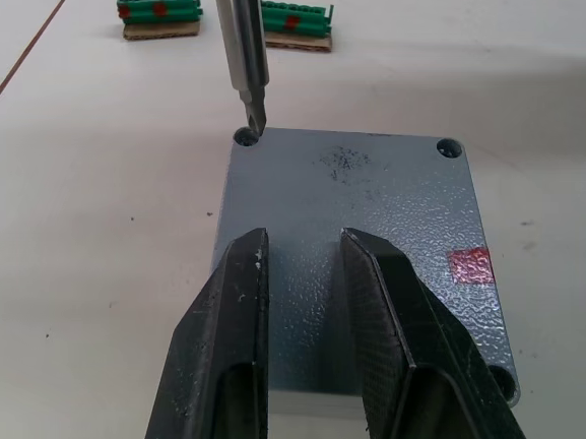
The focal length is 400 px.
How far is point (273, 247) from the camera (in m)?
0.10
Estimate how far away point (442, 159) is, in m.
0.12
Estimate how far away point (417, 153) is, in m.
0.12
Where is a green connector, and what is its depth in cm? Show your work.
Position in the image: (282, 17)
Opposite edges: (295, 32), (297, 4)
Size in pixels = sqrt((297 - 295)^2 + (32 - 4)^2) = 28 px
True size ≈ 1.6 cm
Distance from the camera = focal length * true size / size in pixels = 400 * 1.6 / 28 = 22.9 cm
